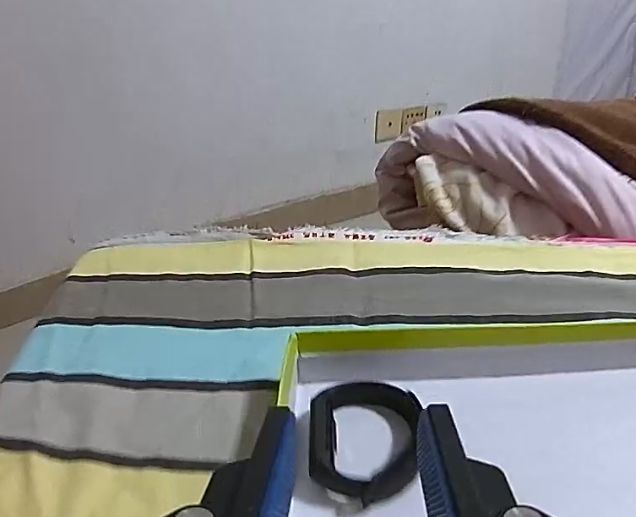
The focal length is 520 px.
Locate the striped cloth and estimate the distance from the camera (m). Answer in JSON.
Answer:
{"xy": [160, 374], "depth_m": 0.270}

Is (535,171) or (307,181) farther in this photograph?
(307,181)

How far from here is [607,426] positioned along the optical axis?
0.747 ft

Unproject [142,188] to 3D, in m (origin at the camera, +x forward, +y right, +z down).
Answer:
(1.167, -0.414, -0.166)

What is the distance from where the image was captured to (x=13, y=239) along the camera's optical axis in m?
1.05

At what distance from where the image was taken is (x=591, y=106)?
654mm

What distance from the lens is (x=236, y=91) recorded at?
1.17m

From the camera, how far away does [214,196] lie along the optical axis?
50.13 inches

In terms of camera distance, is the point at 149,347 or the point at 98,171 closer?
the point at 149,347

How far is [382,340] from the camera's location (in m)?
0.26

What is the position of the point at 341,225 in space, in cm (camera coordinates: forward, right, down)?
(148.8, 6.7, -9.6)

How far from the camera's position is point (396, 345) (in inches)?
10.10

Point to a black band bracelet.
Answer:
(322, 442)

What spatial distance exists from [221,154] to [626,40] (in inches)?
70.38

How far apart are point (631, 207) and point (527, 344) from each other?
13.73 inches

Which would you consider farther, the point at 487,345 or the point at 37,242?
the point at 37,242

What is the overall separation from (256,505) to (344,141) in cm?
135.7

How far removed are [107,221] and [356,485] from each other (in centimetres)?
110.9

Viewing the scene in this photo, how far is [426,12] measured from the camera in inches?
51.44
